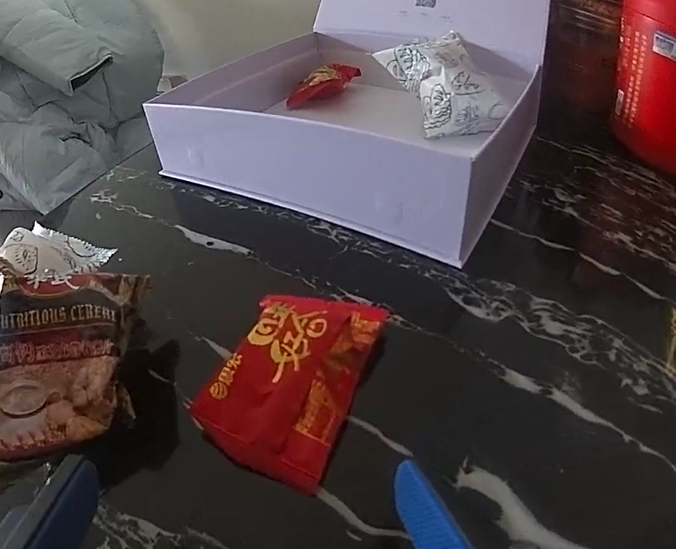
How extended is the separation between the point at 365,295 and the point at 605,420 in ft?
0.400

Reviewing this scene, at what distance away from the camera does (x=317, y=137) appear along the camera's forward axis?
0.218 m

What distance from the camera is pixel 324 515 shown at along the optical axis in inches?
5.17

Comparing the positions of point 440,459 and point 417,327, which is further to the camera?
point 417,327

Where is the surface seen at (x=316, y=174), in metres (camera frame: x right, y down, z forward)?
(-0.010, -0.053, 0.235)

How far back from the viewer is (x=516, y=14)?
12.68 inches

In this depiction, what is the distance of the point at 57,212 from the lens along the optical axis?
0.292m

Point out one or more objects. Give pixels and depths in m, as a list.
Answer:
- small red packet (321, 83): 0.361 m
- gold cereal packet (47, 374): 0.132 m
- open lilac box (323, 178): 0.234 m
- white patterned packet (447, 83): 0.299 m

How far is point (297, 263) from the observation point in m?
0.227

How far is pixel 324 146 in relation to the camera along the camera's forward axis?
0.220 meters

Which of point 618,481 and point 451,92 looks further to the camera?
point 451,92

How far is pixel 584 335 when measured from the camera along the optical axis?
18.6 centimetres

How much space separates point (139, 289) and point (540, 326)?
0.179m

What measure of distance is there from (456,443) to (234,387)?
0.272 feet

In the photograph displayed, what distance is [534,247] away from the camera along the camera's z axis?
0.232m

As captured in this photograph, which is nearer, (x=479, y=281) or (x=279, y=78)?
(x=479, y=281)

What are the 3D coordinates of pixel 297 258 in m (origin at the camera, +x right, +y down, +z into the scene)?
(-0.021, -0.008, 0.230)

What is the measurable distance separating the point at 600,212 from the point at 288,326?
0.229 meters
